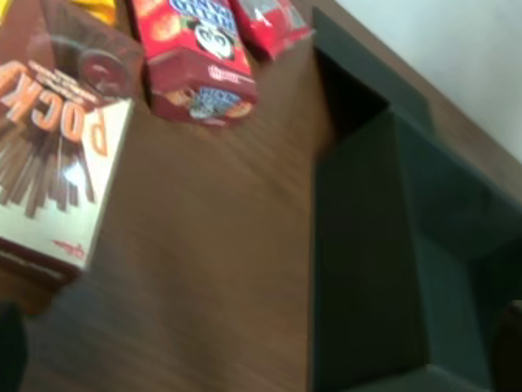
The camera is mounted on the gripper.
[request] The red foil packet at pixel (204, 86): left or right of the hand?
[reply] Left, judging by the image.
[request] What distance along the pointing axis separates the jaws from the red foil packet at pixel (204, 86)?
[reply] Approximately 215 millimeters.
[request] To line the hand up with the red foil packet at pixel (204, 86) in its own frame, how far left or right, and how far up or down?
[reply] You'd move 29 millimeters left and 27 millimeters down.
